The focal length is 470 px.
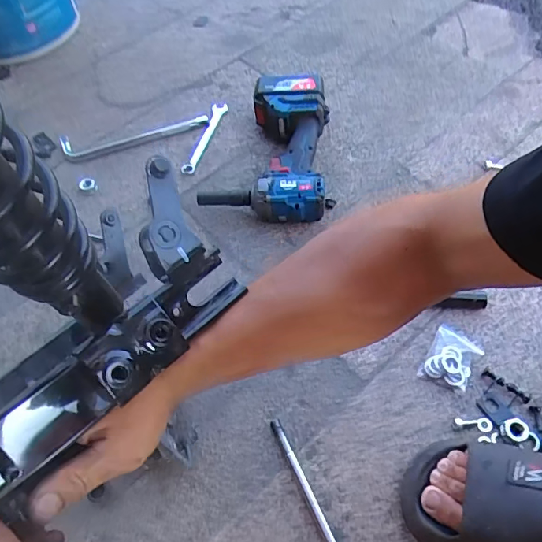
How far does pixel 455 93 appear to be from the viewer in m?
0.787

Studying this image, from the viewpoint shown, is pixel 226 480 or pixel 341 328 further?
pixel 226 480

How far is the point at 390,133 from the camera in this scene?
775 millimetres

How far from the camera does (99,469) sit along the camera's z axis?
11.12 inches

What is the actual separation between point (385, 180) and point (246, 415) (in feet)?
1.336

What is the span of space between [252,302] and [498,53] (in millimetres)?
777

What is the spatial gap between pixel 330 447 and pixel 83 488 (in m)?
0.326

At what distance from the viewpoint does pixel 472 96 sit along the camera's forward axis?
2.584ft

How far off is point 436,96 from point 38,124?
681mm

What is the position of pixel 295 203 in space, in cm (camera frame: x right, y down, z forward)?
(3.5, -9.4, 66.2)

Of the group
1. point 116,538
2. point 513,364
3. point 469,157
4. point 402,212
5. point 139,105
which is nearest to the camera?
point 402,212

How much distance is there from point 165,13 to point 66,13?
189mm

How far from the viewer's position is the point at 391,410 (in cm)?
55.8

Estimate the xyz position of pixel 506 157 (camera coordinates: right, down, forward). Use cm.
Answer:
(36.7, -17.6, 73.7)

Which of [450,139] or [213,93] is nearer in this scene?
[450,139]

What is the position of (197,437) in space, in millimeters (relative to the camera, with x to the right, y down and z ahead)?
(-86, 194, 548)

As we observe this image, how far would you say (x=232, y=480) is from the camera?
526 mm

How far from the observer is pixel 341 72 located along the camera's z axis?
0.845 m

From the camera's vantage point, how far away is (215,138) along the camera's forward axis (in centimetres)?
78.7

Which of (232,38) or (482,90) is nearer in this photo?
(482,90)

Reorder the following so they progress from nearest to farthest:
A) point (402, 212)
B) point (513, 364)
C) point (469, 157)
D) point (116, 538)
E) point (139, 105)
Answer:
1. point (402, 212)
2. point (116, 538)
3. point (513, 364)
4. point (469, 157)
5. point (139, 105)

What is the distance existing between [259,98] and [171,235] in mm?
488

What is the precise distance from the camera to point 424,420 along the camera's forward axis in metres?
0.548
